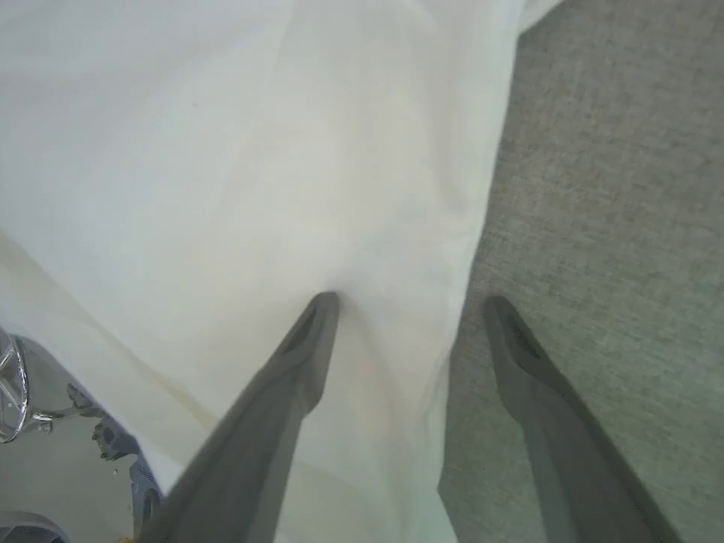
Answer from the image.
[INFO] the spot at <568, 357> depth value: 8.5 cm.
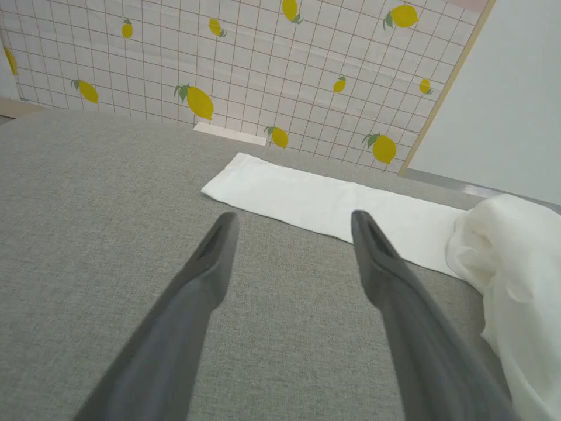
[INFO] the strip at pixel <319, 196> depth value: 31.1 cm.
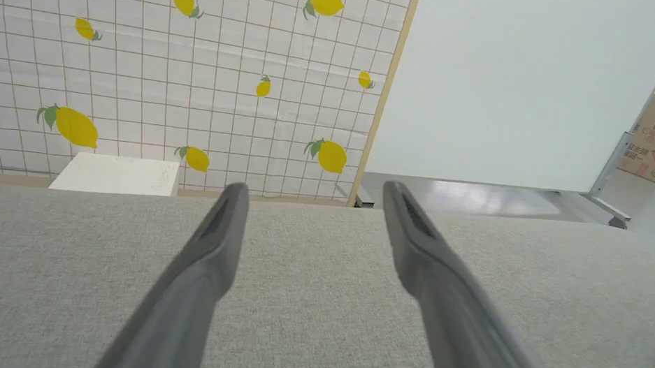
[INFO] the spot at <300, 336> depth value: 21.8 cm.
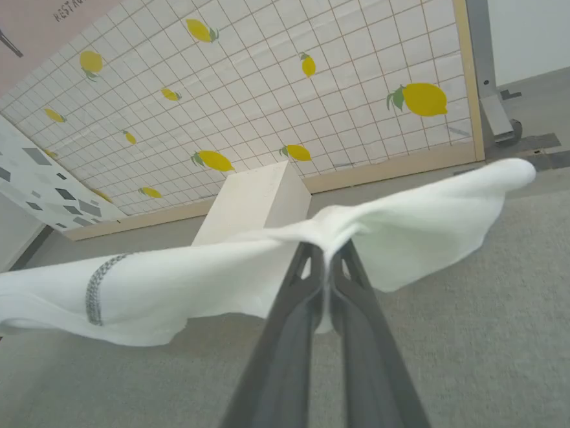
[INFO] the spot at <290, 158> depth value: 83.5 cm.
